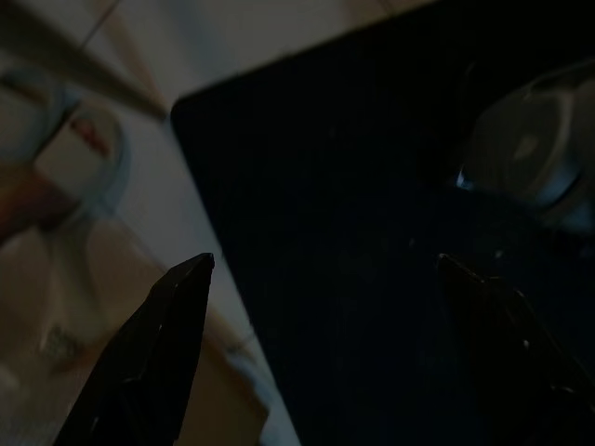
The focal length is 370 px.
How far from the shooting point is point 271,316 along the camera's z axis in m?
0.635

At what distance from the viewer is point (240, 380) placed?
62.2 cm

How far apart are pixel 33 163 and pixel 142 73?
0.671ft

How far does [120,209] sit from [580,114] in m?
0.601

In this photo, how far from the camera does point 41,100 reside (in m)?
0.508

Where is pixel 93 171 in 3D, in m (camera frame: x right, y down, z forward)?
(-0.298, -0.076, 0.536)

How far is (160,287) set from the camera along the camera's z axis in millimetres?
84

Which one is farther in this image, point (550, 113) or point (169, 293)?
point (550, 113)

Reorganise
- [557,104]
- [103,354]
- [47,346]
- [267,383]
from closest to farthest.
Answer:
[103,354], [557,104], [47,346], [267,383]

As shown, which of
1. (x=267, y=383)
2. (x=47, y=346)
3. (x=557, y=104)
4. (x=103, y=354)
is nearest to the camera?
(x=103, y=354)

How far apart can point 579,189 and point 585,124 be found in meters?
0.037

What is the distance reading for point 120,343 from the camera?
7.2 cm

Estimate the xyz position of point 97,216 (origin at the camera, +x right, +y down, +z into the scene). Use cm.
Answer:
(-31.2, -1.1, 57.3)

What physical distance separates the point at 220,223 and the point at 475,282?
546mm

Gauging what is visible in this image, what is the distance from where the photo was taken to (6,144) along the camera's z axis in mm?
498

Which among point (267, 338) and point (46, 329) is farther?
point (267, 338)

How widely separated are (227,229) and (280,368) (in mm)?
267

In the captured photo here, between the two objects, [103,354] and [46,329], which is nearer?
[103,354]

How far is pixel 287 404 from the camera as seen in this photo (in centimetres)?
67.9

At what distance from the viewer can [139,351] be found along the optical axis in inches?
2.70

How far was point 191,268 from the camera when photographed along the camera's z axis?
9.4 cm

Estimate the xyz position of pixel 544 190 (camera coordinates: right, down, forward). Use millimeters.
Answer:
(151, -20, 225)

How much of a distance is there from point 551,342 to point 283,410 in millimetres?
676
